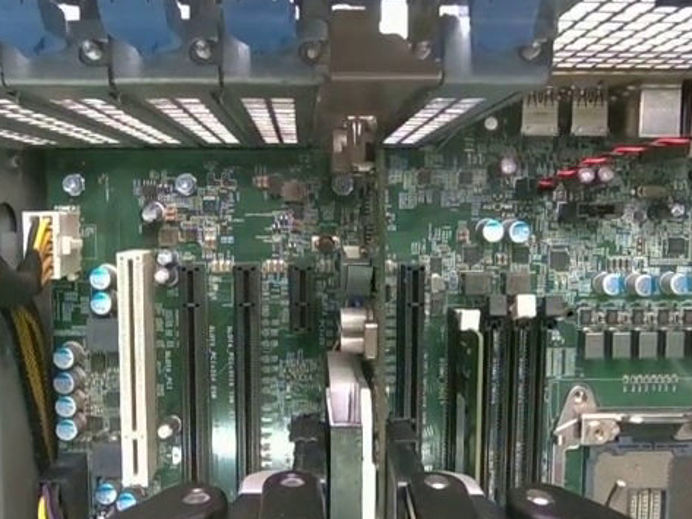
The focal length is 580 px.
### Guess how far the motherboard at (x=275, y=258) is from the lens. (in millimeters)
215

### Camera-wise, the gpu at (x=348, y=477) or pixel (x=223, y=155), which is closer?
gpu at (x=348, y=477)

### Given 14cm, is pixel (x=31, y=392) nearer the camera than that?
No.

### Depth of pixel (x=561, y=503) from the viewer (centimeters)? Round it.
10

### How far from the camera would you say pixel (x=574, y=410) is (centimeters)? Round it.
23

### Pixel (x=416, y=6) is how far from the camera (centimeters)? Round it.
11

